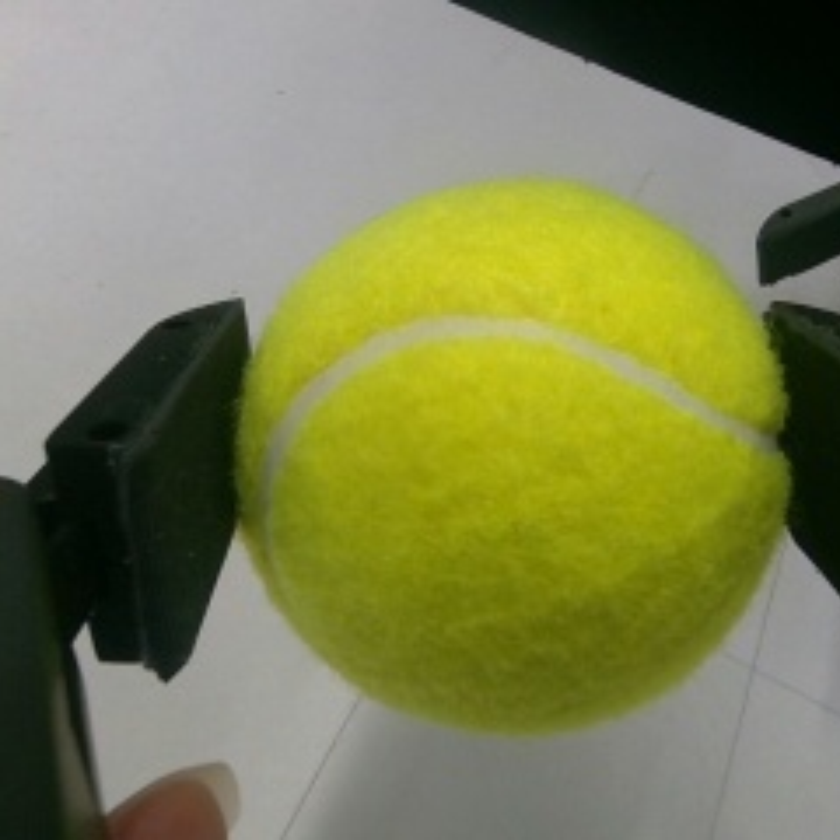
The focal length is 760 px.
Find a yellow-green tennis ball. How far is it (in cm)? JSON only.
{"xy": [512, 477], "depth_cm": 8.1}
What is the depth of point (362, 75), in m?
0.33
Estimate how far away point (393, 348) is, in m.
0.08
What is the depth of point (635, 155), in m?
0.34
